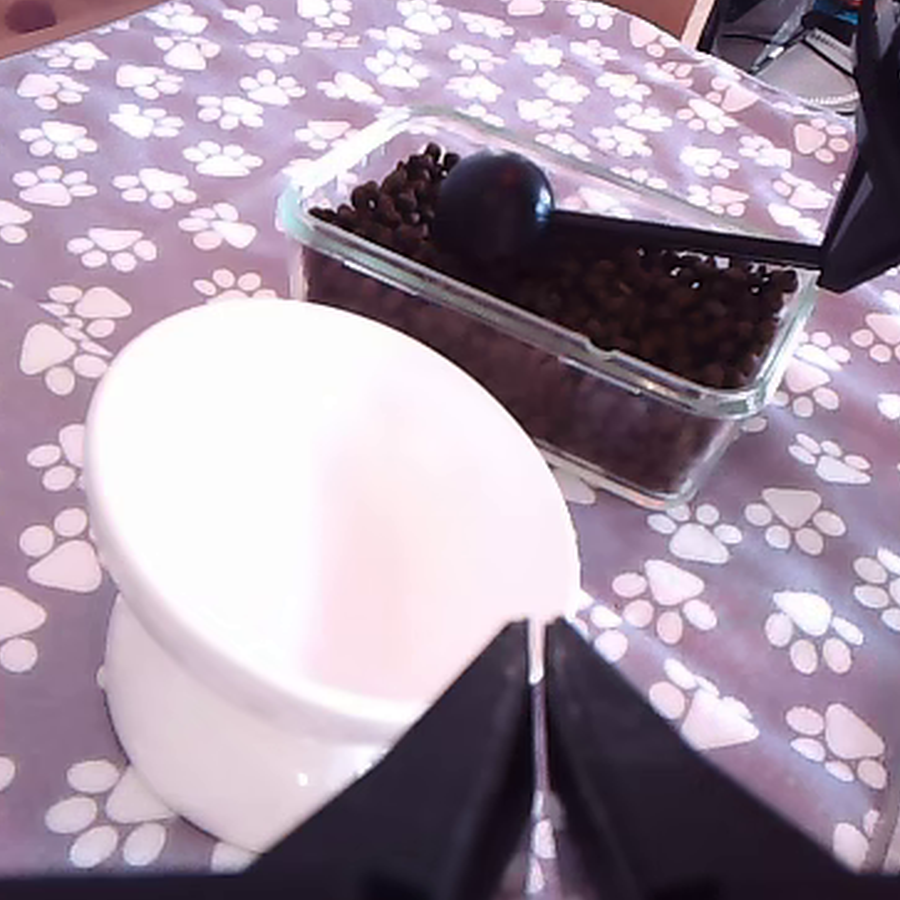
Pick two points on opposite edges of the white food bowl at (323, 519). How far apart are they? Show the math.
Real size ≈ 12.8 cm
Edges: (105, 670), (469, 379)
Apparent size = √((469 - 105)² + (670 - 379)²) = 466 px
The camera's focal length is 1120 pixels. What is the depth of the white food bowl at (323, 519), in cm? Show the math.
Distance from the camera = focal length × real size / apparent size = 1120 × 12.8 / 466 = 30.8 cm
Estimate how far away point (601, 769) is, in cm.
9.4
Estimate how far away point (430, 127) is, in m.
0.477
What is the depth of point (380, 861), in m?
0.081
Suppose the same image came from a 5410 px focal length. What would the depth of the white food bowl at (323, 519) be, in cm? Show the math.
Distance from the camera = focal length × real size / apparent size = 5410 × 12.8 / 466 = 148.6 cm
